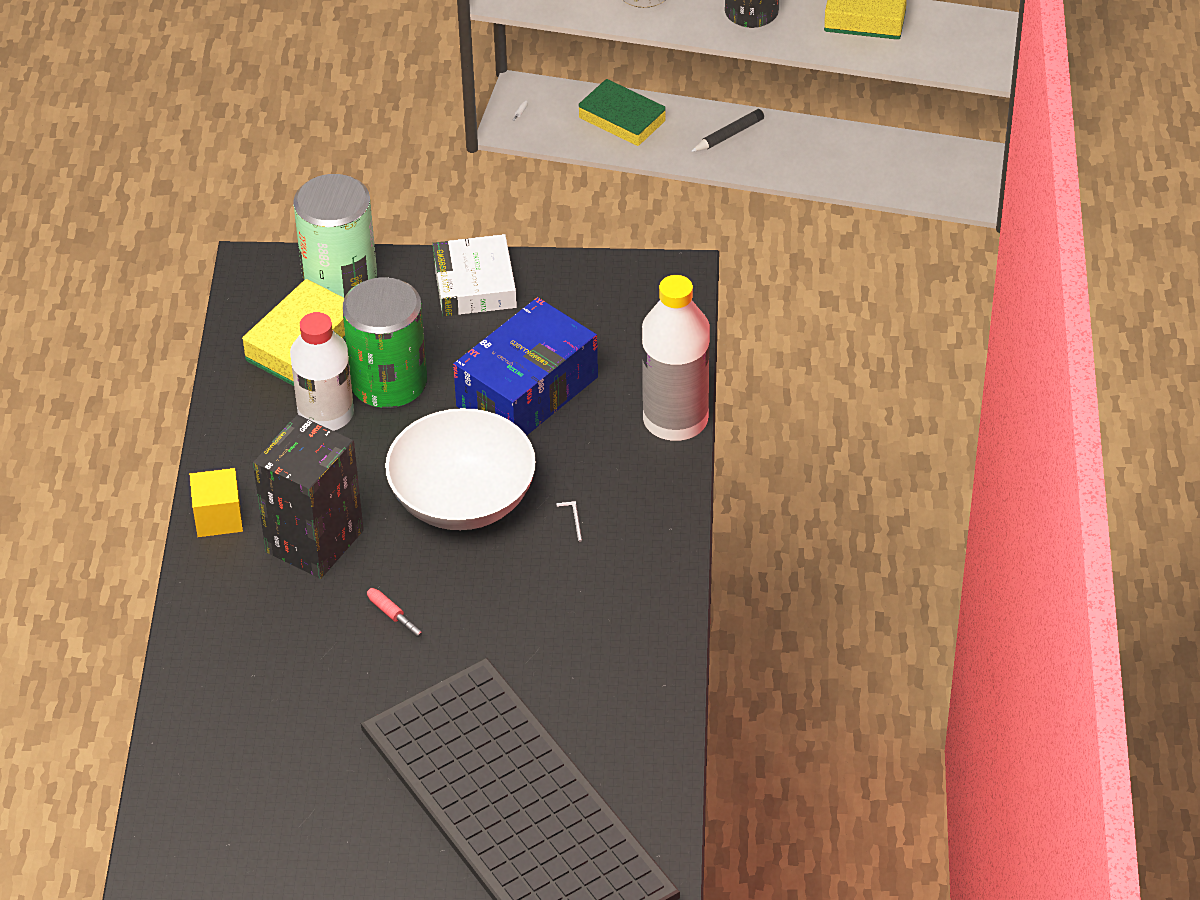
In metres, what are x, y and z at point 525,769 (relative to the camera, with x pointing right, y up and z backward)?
(-0.064, -0.274, -2.719)

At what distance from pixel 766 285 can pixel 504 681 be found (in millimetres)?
1617

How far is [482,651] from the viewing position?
2829 millimetres

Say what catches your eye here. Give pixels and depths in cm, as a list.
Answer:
- bottle [675,363]: 291.9 cm
- bowl [460,468]: 297.1 cm

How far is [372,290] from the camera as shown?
9.785 feet

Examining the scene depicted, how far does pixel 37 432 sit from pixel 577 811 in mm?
1661

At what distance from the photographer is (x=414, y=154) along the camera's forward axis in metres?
4.505

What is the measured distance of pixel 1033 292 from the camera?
279.2 centimetres

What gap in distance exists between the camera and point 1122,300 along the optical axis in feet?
14.062

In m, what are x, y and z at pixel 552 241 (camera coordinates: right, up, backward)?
(-0.066, 0.288, -4.381)

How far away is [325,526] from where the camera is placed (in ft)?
9.361

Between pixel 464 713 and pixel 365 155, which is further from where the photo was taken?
pixel 365 155

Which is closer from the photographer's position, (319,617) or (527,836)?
(527,836)

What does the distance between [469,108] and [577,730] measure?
183.1 centimetres

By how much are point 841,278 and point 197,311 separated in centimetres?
87.6

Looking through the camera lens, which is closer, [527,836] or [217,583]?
[527,836]

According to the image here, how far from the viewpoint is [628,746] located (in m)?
2.755

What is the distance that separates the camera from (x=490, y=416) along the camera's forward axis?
9.705ft
